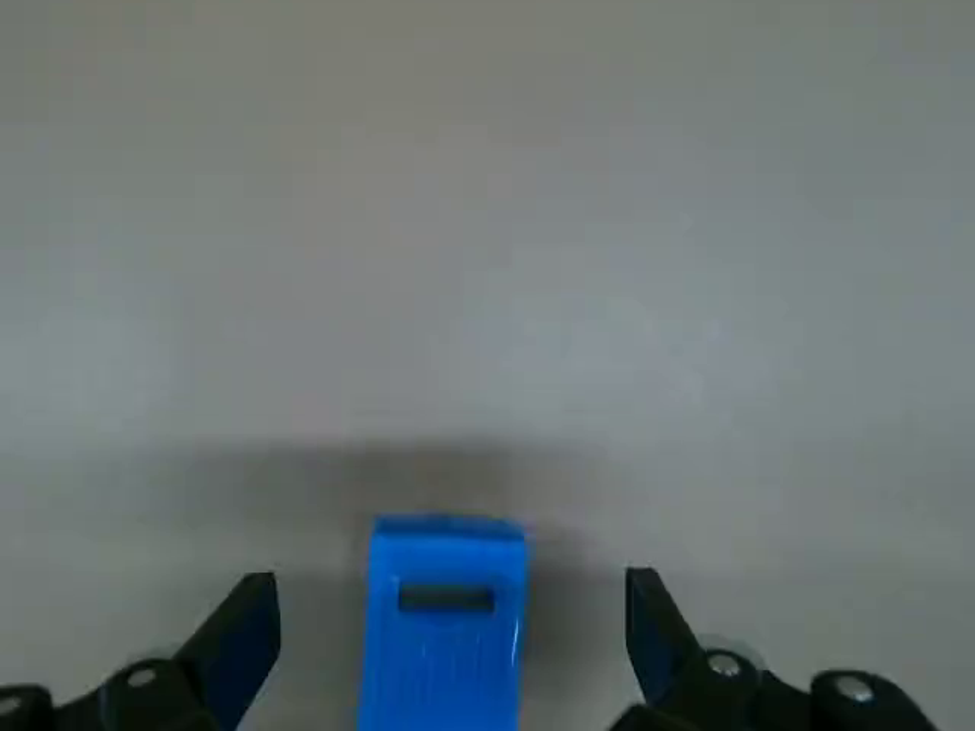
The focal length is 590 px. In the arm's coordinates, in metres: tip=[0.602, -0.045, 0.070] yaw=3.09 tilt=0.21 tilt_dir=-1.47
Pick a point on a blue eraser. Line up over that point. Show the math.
Blue eraser: pixel (448, 577)
Spot straight below the gripper: (465, 552)
Gap right in the picture ≈ -0.006 m
Gap up in the picture ≈ -0.007 m
Picture right, in the arm's axes = (cos(yaw), sin(yaw)) = (cos(3.09), sin(3.09)) = (-0.999, 0.052)
Picture up, in the arm's axes = (-sin(yaw), cos(yaw)) = (-0.052, -0.999)
Move = gap right × picture right + gap up × picture up = -0.006 × (-0.999, 0.052) + (-0.007) × (-0.052, -0.999) = (0.006, 0.007) m
Target = tip + move = (0.602, -0.045) + (0.006, 0.007) = (0.608, -0.038) m
Distance to move = √(0.006² + 0.007²) = 0.009 m
Lined up before the move (within 0.02 m)? 0.009 < 0.02, so yes
